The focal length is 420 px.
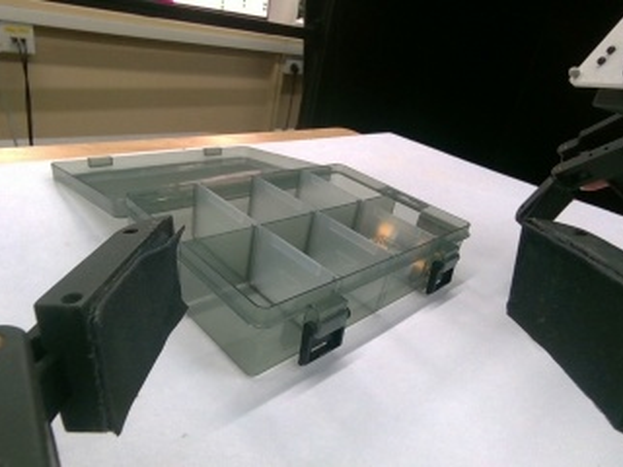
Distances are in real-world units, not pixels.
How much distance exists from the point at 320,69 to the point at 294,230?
3.587 feet

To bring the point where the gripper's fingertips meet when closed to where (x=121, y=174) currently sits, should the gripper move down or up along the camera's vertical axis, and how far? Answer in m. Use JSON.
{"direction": "up", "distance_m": 0.054}

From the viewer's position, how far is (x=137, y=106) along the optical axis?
1.48 meters

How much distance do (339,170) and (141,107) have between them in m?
1.34

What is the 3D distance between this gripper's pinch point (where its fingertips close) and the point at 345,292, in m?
0.10

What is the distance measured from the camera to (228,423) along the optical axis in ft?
0.56

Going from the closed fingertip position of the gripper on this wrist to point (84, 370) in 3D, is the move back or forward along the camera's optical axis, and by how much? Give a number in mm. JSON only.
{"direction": "back", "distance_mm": 43}

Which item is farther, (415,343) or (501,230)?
(501,230)

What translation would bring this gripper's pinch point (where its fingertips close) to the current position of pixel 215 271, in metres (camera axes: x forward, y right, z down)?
(0.080, -0.051, 0.015)

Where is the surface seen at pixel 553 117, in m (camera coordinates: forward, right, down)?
(0.900, 0.512, -0.245)

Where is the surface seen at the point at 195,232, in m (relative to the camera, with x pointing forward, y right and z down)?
(0.288, -0.079, -0.001)

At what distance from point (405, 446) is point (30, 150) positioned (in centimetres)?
43.7

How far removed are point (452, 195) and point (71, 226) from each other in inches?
15.37

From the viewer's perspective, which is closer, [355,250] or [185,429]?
[185,429]

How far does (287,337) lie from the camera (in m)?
0.19

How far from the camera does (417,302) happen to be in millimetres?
277

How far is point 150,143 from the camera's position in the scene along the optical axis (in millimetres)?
499

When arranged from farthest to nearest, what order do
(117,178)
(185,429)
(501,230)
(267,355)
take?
(501,230) → (117,178) → (267,355) → (185,429)

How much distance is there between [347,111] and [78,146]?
39.59 inches

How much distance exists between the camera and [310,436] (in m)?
0.17

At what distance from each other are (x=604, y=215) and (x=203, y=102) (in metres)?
1.43

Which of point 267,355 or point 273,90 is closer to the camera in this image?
point 267,355

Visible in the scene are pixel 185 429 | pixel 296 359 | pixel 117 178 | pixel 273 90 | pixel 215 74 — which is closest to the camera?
pixel 185 429

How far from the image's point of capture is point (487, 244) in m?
0.39

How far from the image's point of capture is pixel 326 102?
1.29 meters

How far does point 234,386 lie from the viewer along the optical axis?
0.613ft

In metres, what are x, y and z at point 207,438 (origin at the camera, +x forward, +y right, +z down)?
(0.161, -0.040, 0.079)
